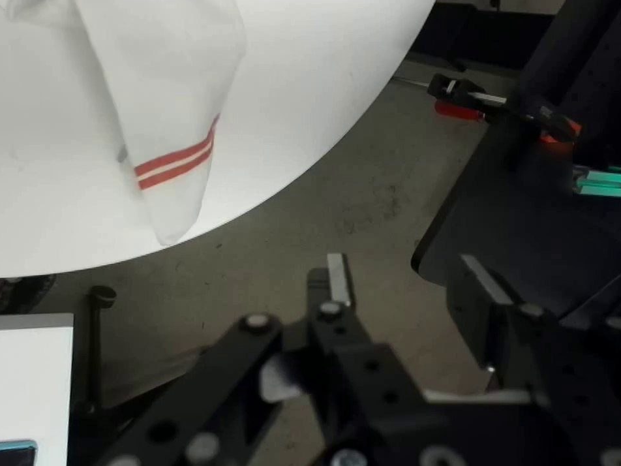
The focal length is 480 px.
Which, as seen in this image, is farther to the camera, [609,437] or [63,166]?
[63,166]

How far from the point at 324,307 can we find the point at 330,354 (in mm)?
22

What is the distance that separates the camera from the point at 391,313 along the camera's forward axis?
1.642 meters

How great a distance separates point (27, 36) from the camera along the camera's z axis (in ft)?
1.328

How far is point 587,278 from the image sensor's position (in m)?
0.607

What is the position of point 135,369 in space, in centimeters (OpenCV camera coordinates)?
(-48.2, 37.6, 131.7)

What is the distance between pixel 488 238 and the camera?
50.9cm

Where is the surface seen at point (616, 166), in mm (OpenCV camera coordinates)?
(333, -72, 522)

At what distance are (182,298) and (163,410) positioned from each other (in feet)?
4.132

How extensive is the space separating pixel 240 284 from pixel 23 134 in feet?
3.153

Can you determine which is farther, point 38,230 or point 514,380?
point 38,230

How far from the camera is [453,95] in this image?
484mm

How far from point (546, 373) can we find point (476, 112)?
0.475 meters

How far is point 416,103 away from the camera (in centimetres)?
137.6

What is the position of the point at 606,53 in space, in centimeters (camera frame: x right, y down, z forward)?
(28.7, -17.4, 46.4)

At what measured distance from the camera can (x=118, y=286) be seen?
4.018 ft

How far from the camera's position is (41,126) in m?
0.428

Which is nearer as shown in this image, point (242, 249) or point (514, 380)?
point (514, 380)

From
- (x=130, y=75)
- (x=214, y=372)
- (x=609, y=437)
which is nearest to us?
(x=609, y=437)

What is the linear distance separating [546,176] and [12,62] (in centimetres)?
51.5

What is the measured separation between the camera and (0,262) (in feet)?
1.475

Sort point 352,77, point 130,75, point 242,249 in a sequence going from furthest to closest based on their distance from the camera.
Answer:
point 242,249
point 352,77
point 130,75
